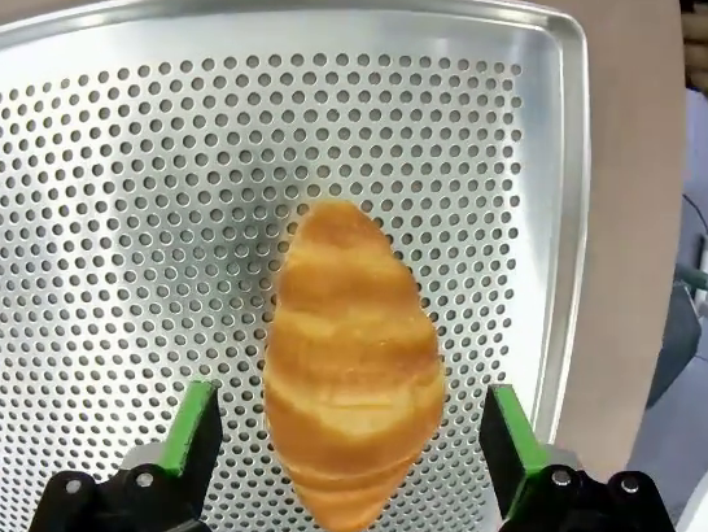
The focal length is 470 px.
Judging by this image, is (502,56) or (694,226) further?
(694,226)

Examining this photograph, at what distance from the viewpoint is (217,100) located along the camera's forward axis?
0.516 feet

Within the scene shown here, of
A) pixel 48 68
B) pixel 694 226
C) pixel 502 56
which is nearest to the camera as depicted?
pixel 48 68

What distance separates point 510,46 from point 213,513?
25.3 centimetres

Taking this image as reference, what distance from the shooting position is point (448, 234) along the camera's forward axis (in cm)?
19.0

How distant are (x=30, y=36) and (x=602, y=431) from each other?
1.142ft

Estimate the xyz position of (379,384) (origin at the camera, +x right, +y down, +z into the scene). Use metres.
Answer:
(0.008, 0.038, 0.147)

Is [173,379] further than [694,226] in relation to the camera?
No

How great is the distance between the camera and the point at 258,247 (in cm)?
17.6

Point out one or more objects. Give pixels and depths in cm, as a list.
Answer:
- croissant (353, 363): 14.6 cm

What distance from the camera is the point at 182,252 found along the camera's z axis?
17.1 cm

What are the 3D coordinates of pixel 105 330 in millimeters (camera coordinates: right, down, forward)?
(-100, 26, 171)

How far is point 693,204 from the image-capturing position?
4.302 ft

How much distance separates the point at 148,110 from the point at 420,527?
245 mm

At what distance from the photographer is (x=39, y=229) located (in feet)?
0.515

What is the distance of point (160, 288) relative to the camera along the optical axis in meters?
0.172

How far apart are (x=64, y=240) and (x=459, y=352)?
17.3 cm

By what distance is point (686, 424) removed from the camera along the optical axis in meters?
1.581
